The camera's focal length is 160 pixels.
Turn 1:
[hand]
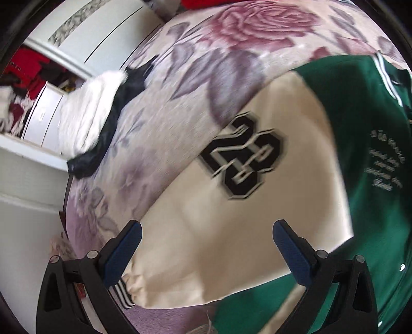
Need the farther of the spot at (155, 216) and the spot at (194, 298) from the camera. The spot at (155, 216), it's more distant.
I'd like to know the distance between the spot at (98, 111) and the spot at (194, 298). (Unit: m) 0.518 meters
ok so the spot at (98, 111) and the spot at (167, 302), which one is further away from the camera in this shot The spot at (98, 111) is the farther one.
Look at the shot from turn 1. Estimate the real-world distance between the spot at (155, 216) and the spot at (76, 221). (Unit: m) I'd say 0.469 meters.
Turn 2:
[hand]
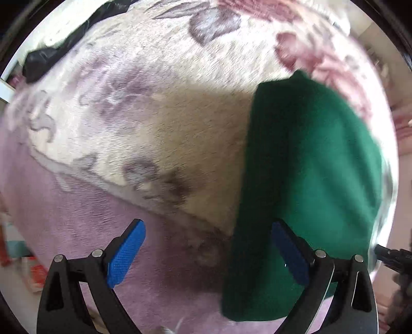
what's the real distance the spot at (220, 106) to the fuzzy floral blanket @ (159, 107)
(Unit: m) I get 0.084 meters.
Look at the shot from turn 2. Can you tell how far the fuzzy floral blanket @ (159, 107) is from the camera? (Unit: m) 0.195 meters, roughly.
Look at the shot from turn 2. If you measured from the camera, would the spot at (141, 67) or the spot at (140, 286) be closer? The spot at (140, 286), by the look of it.
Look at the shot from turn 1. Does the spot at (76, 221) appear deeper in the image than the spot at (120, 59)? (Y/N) N.
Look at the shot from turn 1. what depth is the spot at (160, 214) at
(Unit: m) 0.257 meters from the camera.
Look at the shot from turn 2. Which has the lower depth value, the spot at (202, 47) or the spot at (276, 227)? The spot at (276, 227) is closer to the camera.
